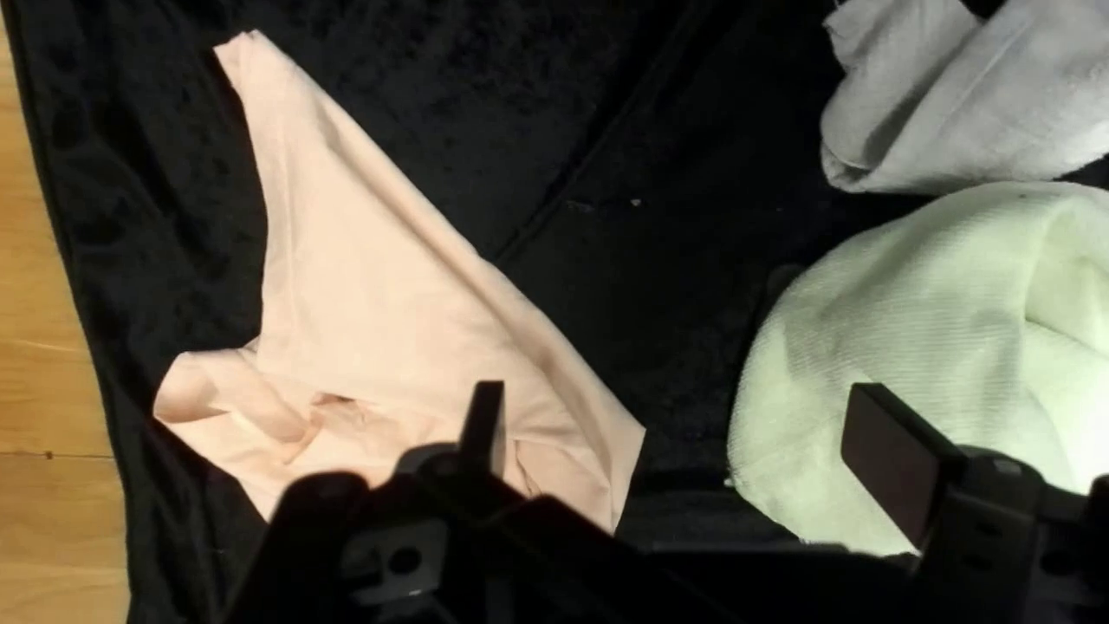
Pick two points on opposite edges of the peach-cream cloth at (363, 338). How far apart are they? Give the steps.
Actual span ≈ 16.9 cm
Endpoints: (228, 472), (465, 239)
Span in the image = √((465 - 228)² + (472 - 239)²) = 332 px
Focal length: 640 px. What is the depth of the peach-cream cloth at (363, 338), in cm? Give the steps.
Depth = focal length × actual span / span in the image = 640 × 16.9 / 332 = 32.6 cm
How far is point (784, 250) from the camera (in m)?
0.340
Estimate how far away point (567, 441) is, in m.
0.323
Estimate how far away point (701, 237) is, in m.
0.338
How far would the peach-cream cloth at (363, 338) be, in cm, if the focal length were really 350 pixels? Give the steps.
Depth = focal length × actual span / span in the image = 350 × 16.9 / 332 = 17.8 cm
